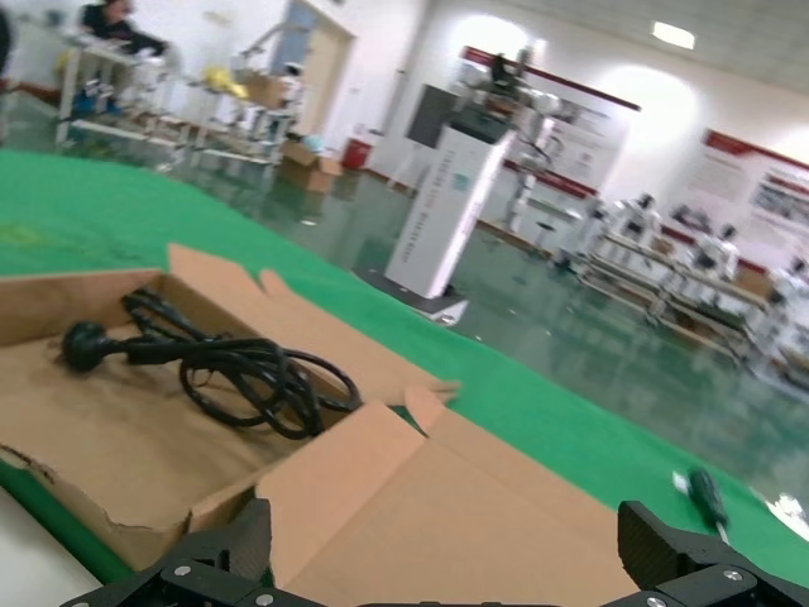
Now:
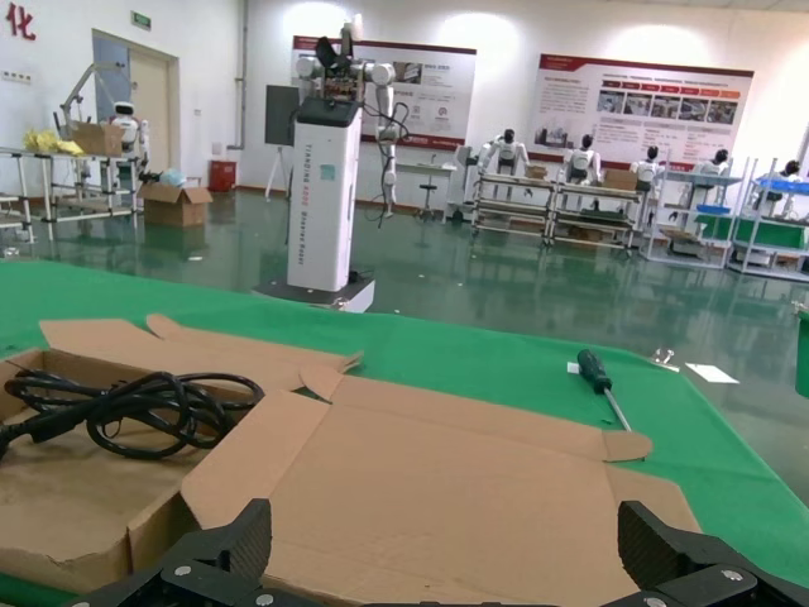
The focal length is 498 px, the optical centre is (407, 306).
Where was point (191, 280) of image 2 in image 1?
[297, 241]
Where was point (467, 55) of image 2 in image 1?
[630, 109]
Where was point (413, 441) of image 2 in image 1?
[508, 519]
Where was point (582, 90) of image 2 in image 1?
[740, 178]
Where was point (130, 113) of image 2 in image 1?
[297, 74]
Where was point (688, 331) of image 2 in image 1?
[775, 467]
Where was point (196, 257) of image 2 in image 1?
[308, 221]
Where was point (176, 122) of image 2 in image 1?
[332, 94]
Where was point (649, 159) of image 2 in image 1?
[791, 271]
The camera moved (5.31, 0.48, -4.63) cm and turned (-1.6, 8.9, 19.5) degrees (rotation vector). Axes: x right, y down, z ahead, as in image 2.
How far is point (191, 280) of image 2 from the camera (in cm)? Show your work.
In image 1: (297, 241)
Lens distortion: small
Corrected for the turn = (297, 241) rotated by (1.6, -8.9, -19.5) degrees = (194, 280)
Shift in x = 194 - 191 = 3 px, too small to triangulate
Depth by eye: about 351.9 cm
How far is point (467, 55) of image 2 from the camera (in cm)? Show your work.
In image 1: (630, 109)
Lens distortion: small
Corrected for the turn = (630, 109) rotated by (1.6, -8.9, -19.5) degrees = (470, 53)
Shift in x = 470 - 467 = 3 px, too small to triangulate
Depth by eye: about 648.4 cm
